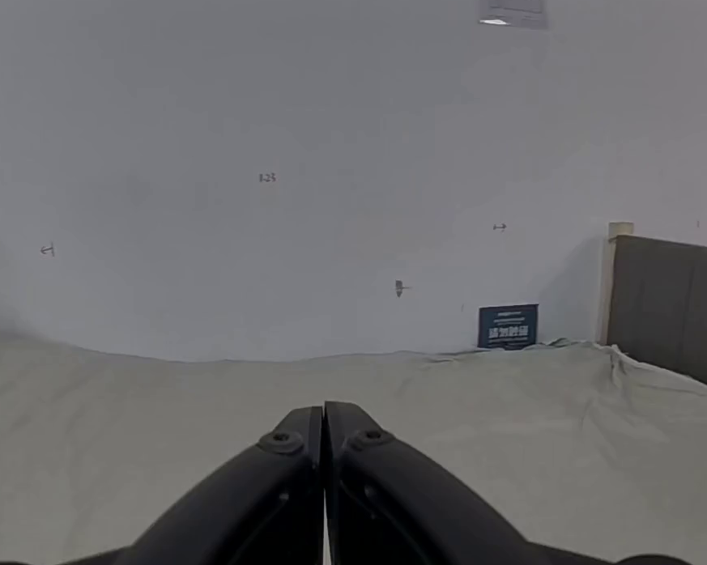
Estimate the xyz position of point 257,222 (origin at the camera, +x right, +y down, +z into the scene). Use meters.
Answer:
(-0.242, -0.149, 1.129)

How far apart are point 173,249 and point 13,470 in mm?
703

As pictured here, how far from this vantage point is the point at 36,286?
43.95 inches

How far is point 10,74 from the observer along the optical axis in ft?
3.247

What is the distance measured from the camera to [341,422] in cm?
10.0

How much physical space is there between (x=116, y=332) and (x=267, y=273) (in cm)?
46.0

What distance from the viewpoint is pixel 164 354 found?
117.1cm

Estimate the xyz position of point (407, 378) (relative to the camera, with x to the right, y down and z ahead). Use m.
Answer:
(0.121, 0.217, 1.022)

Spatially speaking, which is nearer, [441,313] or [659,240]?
[659,240]

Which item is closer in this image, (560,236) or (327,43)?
(327,43)

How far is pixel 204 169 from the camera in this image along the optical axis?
1093mm

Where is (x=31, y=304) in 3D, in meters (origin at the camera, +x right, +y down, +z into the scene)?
(-0.923, 0.097, 1.125)

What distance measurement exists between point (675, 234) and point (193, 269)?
143.3 cm

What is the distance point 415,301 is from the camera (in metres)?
1.199

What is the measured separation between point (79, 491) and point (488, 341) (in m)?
1.029

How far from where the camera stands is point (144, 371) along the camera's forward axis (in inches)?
40.57

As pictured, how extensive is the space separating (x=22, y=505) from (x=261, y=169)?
89.5 cm

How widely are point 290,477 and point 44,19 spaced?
145.9 cm

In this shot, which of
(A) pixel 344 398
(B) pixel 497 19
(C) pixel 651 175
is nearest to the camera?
(A) pixel 344 398

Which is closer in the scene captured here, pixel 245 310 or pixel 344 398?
pixel 344 398

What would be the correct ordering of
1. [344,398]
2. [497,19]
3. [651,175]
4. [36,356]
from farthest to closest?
[651,175]
[497,19]
[36,356]
[344,398]

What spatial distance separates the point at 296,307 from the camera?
46.30 inches

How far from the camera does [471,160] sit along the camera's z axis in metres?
1.144
